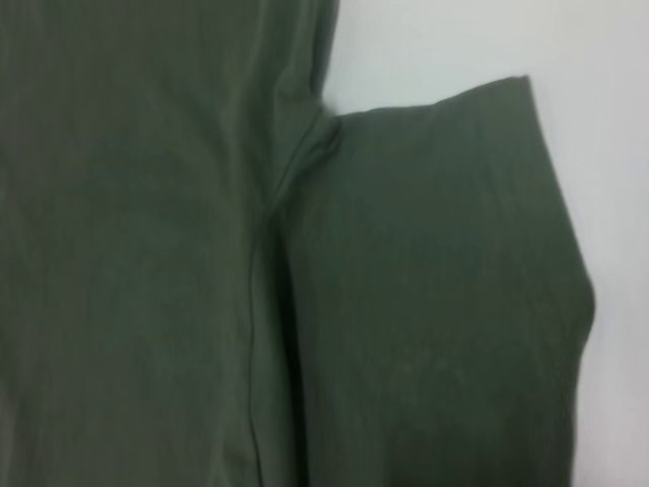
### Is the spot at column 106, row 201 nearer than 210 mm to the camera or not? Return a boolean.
false

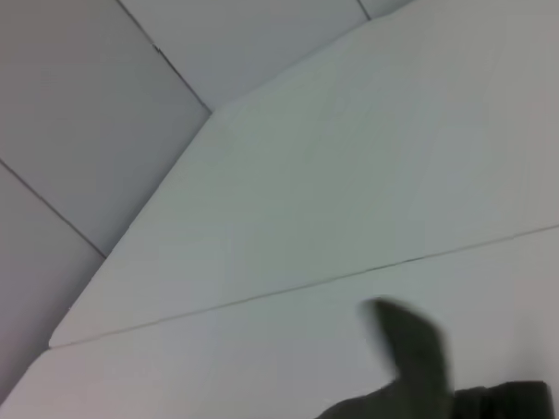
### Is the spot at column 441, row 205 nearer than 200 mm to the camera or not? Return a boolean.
false

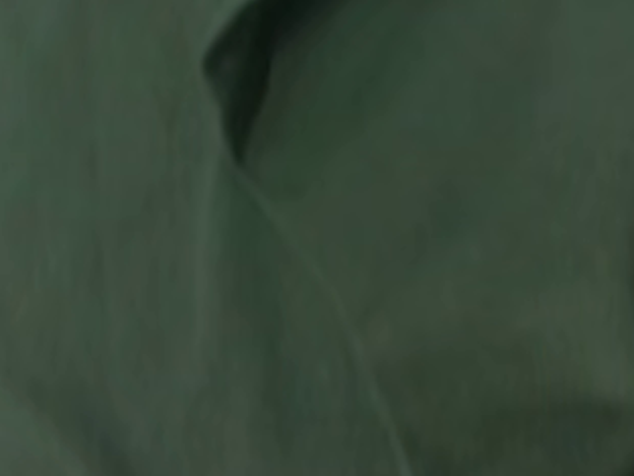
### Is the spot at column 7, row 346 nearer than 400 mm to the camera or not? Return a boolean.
true

